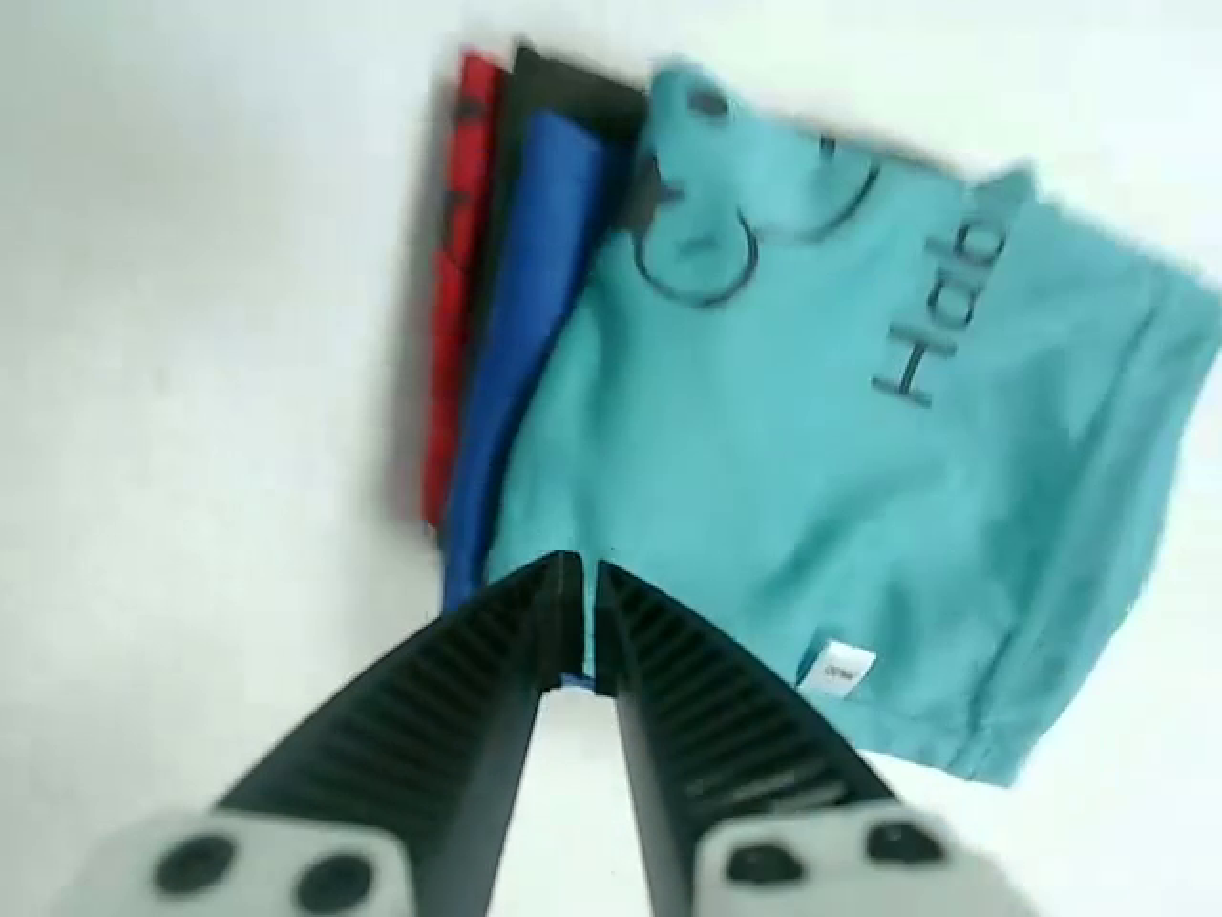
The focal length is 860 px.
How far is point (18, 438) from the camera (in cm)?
23.8
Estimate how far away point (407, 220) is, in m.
0.255
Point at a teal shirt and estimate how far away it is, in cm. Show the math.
Pixel: (841, 440)
Edge pixels: (571, 316), (1158, 540)
Size in pixels = √((1158 - 571)² + (540 - 316)²) = 628 px
Real size ≈ 16.8 cm
Depth = focal length · real size / size in pixels = 860 · 16.8 / 628 = 23.0 cm
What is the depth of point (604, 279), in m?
0.205
